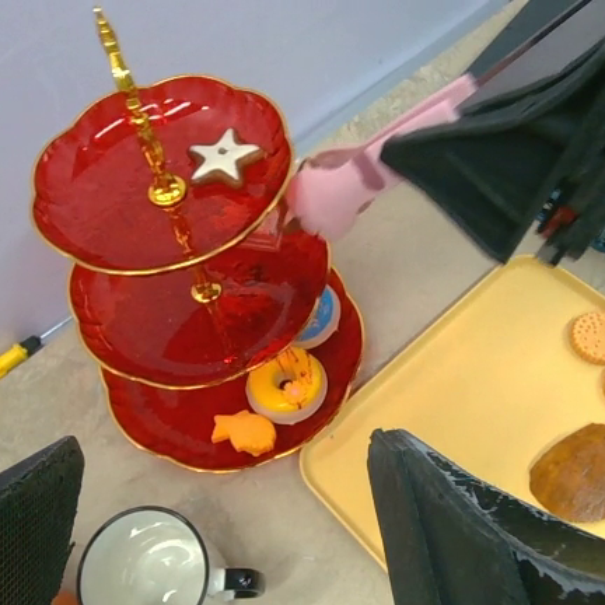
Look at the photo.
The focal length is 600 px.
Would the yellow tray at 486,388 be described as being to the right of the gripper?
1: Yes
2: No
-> 1
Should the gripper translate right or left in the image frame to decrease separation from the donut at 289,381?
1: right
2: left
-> 1
